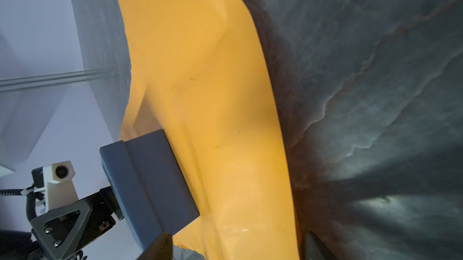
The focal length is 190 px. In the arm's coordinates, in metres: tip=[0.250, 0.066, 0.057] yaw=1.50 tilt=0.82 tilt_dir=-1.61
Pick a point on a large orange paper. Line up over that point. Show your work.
Large orange paper: at (169, 40)
Spot straight below the gripper: (285, 193)
Error right in the image: about -0.097 m
Error up in the image: about 0.082 m
Image right, in the arm's axes = (cos(yaw), sin(yaw)) = (cos(1.50), sin(1.50)) = (0.071, 0.997)
Image up, in the arm's axes = (-sin(yaw), cos(yaw)) = (-0.997, 0.071)
Move = error right * image right + error up * image up = -0.097 * (0.071, 0.997) + 0.082 * (-0.997, 0.071) = (-0.089, -0.091) m
Goal = tip + move = (0.250, 0.066) + (-0.089, -0.091) = (0.161, -0.025) m
Distance to move = sqrt((-0.089)^2 + (-0.091)^2) = 0.127 m
Lined up to begin with (within 0.02 m)? 0.127 >= 0.02, so no
